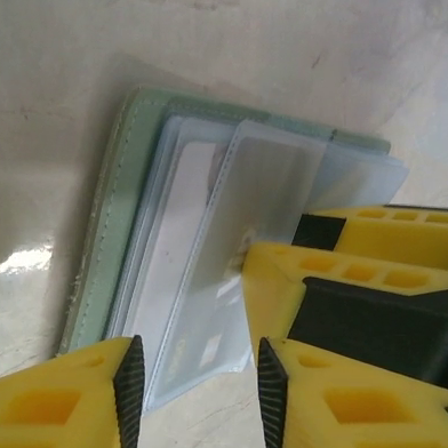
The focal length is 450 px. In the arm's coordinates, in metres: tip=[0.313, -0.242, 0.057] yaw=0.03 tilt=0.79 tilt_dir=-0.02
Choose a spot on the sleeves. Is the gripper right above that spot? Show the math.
Sleeves: pixel (273, 191)
Spot straight below the gripper: (112, 291)
Offset right in the picture ≈ 0.066 m
Offset up in the picture ≈ 0.003 m
Picture right, in the arm's axes = (cos(yaw), sin(yaw)) = (cos(0.03), sin(0.03)) = (1.000, 0.030)
Picture up, in the arm's axes = (-sin(yaw), cos(yaw)) = (-0.030, 1.000)
Move = offset right × picture right + offset up × picture up = 0.066 × (1.000, 0.030) + 0.003 × (-0.030, 1.000) = (0.066, 0.005) m
Target = tip + move = (0.313, -0.242) + (0.066, 0.005) = (0.379, -0.237) m
Length of the move = √(0.066² + 0.005²) = 0.066 m
Lined up (within 0.02 m)? 0.066 ≥ 0.02, so no
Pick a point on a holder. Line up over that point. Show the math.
Holder: pixel (119, 178)
Spot straight below the gripper: (112, 291)
Offset right in the picture ≈ 0.007 m
Offset up in the picture ≈ 0.029 m
Picture right, in the arm's axes = (cos(yaw), sin(yaw)) = (cos(0.03), sin(0.03)) = (1.000, 0.030)
Picture up, in the arm's axes = (-sin(yaw), cos(yaw)) = (-0.030, 1.000)
Move = offset right × picture right + offset up × picture up = 0.007 × (1.000, 0.030) + 0.029 × (-0.030, 1.000) = (0.006, 0.029) m
Target = tip + move = (0.313, -0.242) + (0.006, 0.029) = (0.319, -0.213) m
Length of the move = √(0.006² + 0.029²) = 0.030 m
Lined up already (within 0.02 m)? 0.030 ≥ 0.02, so no
